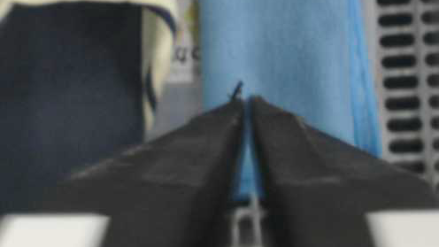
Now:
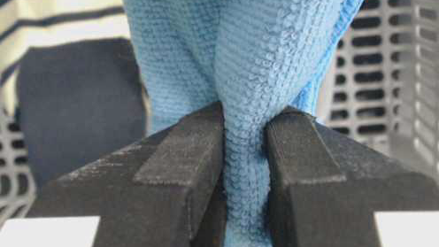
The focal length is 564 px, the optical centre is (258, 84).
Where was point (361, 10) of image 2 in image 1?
[398, 26]
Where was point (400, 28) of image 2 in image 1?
out of view
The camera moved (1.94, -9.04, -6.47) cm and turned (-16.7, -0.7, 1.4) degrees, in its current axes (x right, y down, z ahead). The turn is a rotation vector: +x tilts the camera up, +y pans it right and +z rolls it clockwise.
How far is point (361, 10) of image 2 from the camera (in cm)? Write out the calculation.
In image 1: (398, 26)
Lens distortion: small
Without the rotation = (398, 26) rotated by (16.7, 0.7, -1.4) degrees = (413, -155)
Shift in y = -155 - 10 = -165 px
Pixels from centre = -155 - 84 = -239 px
Depth = (focal length * move down - pixels from centre * move ahead) / shift = (564 * (-9.04) - (-239) * (-6.47)) / (-165) = (-5098.56 - 1546.33) / (-165) = -6644.89 / (-165) = 40.3 cm
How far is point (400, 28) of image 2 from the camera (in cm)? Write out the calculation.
In image 1: out of view, so can't triangulate
Depth by eye ≈ 40.4 cm
